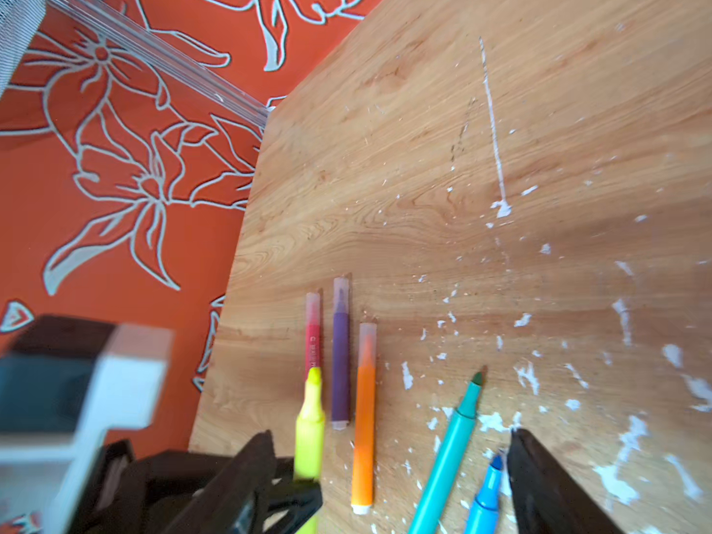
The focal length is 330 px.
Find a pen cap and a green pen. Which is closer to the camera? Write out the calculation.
Pen cap: at (342, 286), depth ≈ 34.7 cm
Green pen: at (453, 448), depth ≈ 20.7 cm
Comparison: 20.7 < 34.7
Closer to the camera: green pen
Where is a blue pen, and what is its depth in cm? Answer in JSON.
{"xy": [482, 518], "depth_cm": 18.3}
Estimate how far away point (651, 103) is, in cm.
18.8
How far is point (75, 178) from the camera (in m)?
0.535
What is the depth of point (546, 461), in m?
0.081
